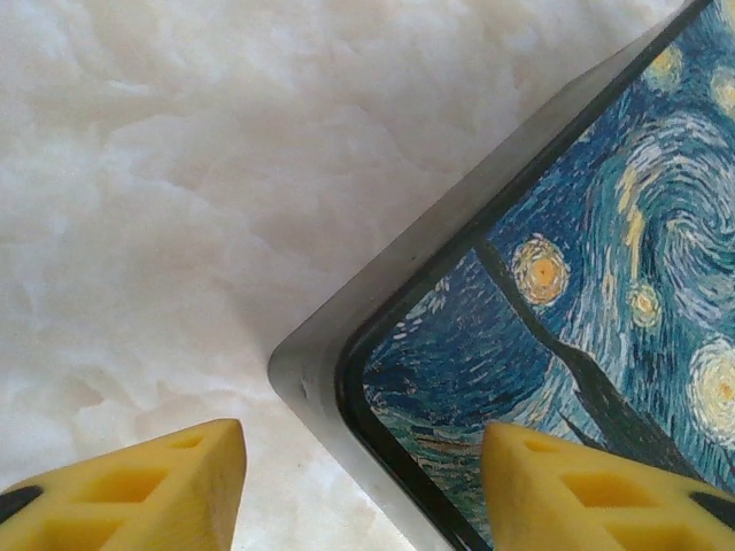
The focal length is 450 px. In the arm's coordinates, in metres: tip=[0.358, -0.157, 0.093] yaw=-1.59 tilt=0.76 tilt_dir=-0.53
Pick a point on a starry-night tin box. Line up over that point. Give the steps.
Starry-night tin box: pixel (555, 301)
Spot straight below the gripper: (363, 444)
Offset right in the picture ≈ 0.048 m
Offset up in the picture ≈ 0.032 m
Picture right, in the arm's axes = (cos(yaw), sin(yaw)) = (cos(-1.59), sin(-1.59)) = (-0.019, -1.000)
Picture up, in the arm's axes = (-sin(yaw), cos(yaw)) = (1.000, -0.019)
Move = offset right × picture right + offset up × picture up = 0.048 × (-0.019, -1.000) + 0.032 × (1.000, -0.019) = (0.031, -0.049) m
Goal = tip + move = (0.358, -0.157) + (0.031, -0.049) = (0.389, -0.206) m
Length of the move = √(0.031² + (-0.049)²) = 0.058 m
Lined up before moving (within 0.02 m)? 0.058 ≥ 0.02, so no
